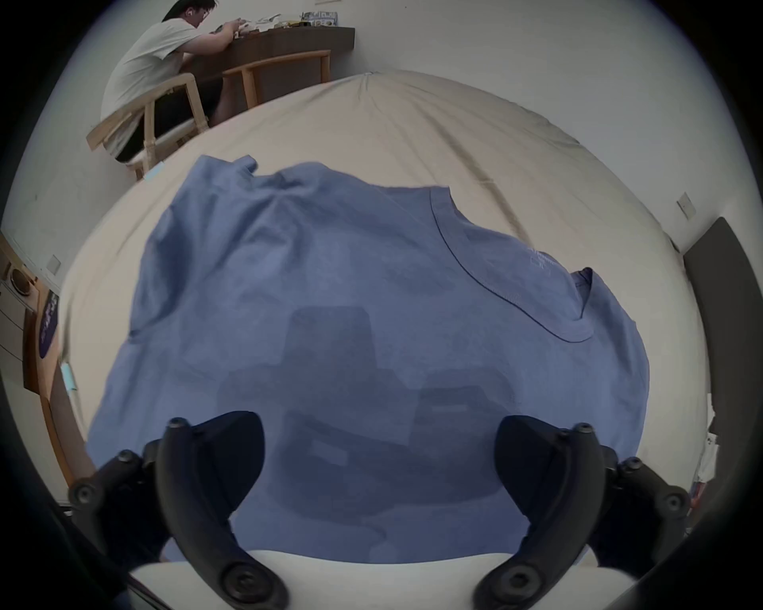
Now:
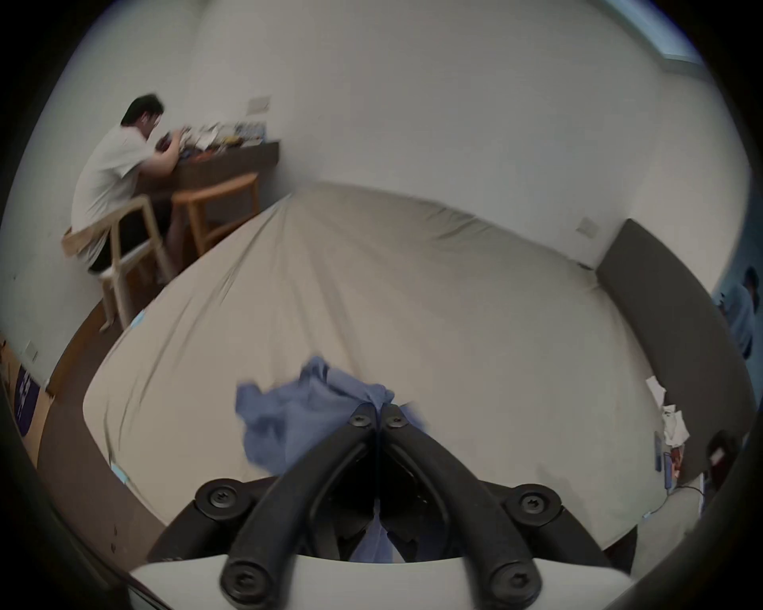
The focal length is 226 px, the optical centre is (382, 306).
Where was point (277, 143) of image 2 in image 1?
[351, 29]
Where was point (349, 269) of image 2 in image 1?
[464, 126]
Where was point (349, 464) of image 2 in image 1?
on the gripper
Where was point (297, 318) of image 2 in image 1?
[396, 148]
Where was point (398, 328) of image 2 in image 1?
[547, 202]
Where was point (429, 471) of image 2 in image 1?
on the gripper
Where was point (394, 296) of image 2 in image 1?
[529, 167]
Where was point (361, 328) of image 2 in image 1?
[500, 183]
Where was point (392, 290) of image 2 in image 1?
[525, 161]
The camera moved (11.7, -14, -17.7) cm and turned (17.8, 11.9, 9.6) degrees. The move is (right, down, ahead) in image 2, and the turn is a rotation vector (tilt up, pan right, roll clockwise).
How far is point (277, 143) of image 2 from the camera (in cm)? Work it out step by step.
In image 1: (351, 29)
Lens distortion: too large to triangulate
Estimated depth ≈ 103.7 cm
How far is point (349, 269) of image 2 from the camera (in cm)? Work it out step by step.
In image 1: (464, 126)
Lens distortion: too large to triangulate
Estimated depth ≈ 61.4 cm
